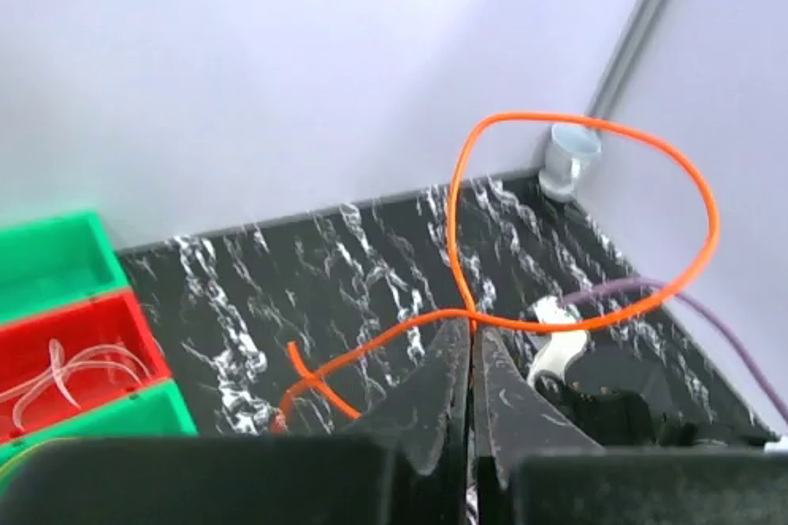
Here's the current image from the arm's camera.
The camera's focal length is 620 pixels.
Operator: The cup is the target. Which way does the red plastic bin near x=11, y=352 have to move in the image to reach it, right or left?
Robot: right
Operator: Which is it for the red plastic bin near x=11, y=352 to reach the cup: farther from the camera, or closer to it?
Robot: farther
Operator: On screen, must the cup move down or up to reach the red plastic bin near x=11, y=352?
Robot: down
